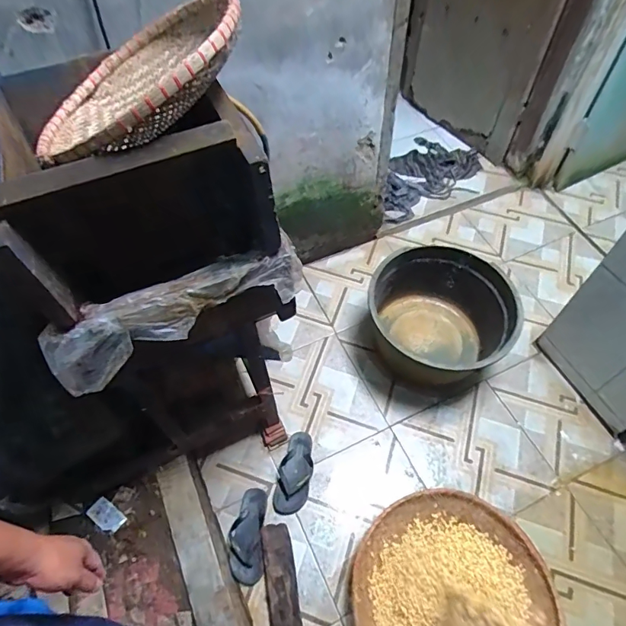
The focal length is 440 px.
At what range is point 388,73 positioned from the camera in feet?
4.238

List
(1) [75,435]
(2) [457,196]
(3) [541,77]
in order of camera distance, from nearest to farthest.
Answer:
(1) [75,435] → (3) [541,77] → (2) [457,196]

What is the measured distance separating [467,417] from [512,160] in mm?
1274

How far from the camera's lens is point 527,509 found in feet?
4.478

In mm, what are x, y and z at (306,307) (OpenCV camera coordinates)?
(-25, -22, 1723)

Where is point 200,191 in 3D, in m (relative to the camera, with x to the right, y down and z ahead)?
(-0.165, -0.178, 0.646)

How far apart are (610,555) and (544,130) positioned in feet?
5.202

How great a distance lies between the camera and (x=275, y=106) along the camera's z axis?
49.23 inches

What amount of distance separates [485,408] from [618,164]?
1523 mm

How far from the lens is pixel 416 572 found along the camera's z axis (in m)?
1.213

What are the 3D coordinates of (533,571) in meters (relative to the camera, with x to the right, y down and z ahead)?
(0.617, 0.724, 1.231)

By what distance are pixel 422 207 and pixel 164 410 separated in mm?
1447

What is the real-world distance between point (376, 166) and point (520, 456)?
1107 millimetres

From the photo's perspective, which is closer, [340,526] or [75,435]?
[75,435]

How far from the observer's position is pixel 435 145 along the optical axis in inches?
85.08

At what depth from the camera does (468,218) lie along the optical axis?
6.481 ft

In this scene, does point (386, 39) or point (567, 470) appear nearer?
point (386, 39)

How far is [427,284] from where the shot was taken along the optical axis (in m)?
1.731

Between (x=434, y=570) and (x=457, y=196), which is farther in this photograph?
(x=457, y=196)

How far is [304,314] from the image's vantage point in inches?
66.77

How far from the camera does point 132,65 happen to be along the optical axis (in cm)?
75.3

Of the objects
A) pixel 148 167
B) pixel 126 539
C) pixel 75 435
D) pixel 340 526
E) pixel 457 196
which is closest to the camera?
pixel 148 167

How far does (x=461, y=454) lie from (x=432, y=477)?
0.427 feet
